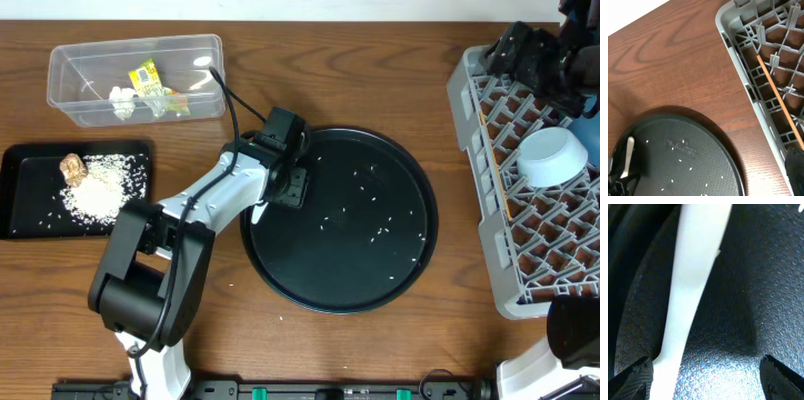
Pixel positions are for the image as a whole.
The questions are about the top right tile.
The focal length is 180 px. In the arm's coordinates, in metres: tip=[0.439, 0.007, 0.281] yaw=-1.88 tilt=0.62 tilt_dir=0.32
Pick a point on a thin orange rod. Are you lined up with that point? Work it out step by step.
Thin orange rod: pixel (779, 98)
Where the gripper would land if lowered vertically: (750, 122)
Offset right in the image ~ 0.053 m
Offset up in the image ~ 0.047 m
Image right, in the arm's axes = (cos(yaw), sin(yaw)) = (cos(-1.88), sin(-1.88)) = (-0.304, -0.953)
Image up, in the arm's axes = (-sin(yaw), cos(yaw)) = (0.953, -0.304)
Move = offset right * image right + offset up * image up = 0.053 * (-0.304, -0.953) + 0.047 * (0.953, -0.304) = (0.029, -0.065) m
New position = tip + move = (0.439, 0.007) + (0.029, -0.065) = (0.468, -0.058) m
Length of the move = sqrt(0.029**2 + (-0.065)**2) = 0.071 m
Lined up (within 0.02 m)? 0.071 >= 0.02, so no
